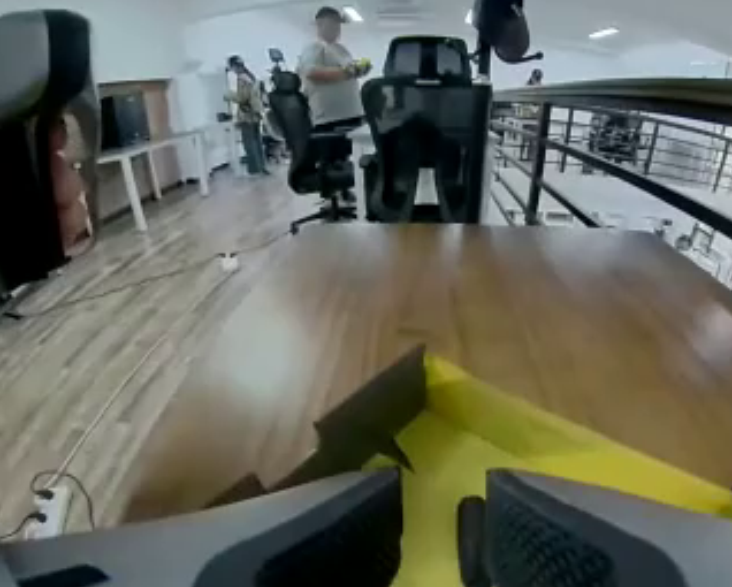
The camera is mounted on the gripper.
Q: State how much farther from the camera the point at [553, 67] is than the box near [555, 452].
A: The point at [553, 67] is 3.93 meters farther back.
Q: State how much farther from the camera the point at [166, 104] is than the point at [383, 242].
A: The point at [166, 104] is 3.80 meters farther back.
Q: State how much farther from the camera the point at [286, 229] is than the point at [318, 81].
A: The point at [286, 229] is 0.81 meters farther back.
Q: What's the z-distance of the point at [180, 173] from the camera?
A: About 4.44 meters from the camera.
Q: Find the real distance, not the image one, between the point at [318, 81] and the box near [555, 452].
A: It's about 2.53 meters.
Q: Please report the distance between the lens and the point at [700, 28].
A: 2.85 meters.
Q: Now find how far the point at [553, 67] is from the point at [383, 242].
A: Roughly 5.49 meters in a straight line.
